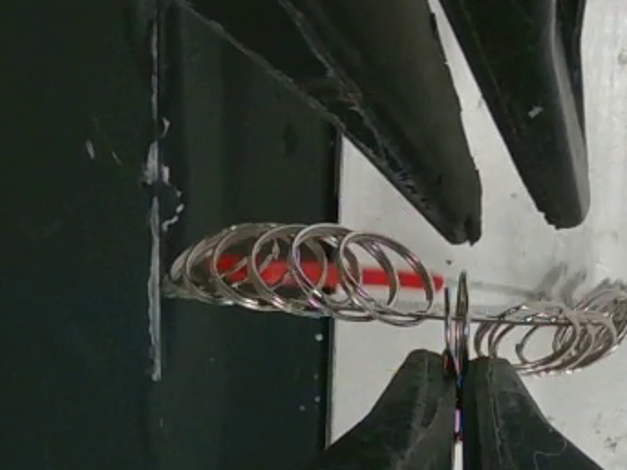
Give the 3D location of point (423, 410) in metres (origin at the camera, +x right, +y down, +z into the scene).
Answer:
(0.015, 0.024, 0.107)

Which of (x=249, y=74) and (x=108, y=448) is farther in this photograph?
(x=108, y=448)

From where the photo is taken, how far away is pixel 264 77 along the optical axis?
28.8 centimetres

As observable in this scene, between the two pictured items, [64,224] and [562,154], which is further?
[64,224]

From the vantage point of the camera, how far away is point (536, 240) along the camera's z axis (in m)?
0.274

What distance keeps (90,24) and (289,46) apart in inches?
8.67

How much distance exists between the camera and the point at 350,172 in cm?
28.7

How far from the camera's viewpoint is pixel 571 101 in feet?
0.340

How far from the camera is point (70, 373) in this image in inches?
12.87

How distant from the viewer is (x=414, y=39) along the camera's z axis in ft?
0.334

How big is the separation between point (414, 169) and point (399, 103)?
12 mm

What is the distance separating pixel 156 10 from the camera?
0.955ft

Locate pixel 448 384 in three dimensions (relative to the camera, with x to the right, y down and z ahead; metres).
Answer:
(0.021, 0.024, 0.124)

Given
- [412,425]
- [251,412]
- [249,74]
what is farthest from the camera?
[251,412]

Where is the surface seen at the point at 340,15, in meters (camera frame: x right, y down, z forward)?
(0.003, -0.025, 0.092)

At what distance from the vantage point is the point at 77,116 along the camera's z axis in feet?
1.004

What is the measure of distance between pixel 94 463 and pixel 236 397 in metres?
0.066

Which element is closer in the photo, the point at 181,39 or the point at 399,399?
the point at 399,399

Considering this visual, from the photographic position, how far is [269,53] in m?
0.098

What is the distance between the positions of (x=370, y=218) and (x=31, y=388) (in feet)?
0.494

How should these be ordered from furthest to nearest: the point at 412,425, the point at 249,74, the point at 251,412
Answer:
the point at 251,412 → the point at 249,74 → the point at 412,425

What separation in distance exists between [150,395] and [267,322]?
5.6cm

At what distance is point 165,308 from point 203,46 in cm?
9.7
